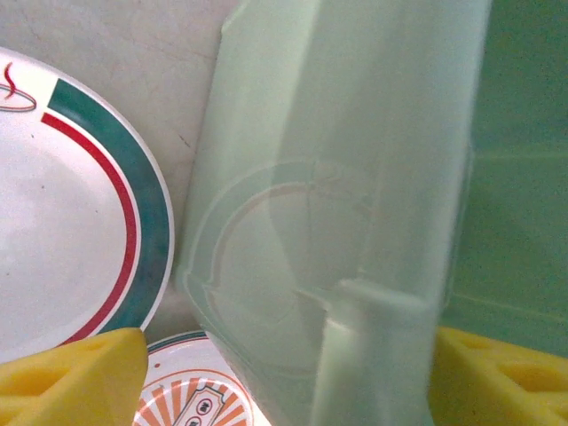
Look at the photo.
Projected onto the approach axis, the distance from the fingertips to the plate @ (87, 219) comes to 10.7 cm.
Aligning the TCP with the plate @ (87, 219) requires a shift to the left.
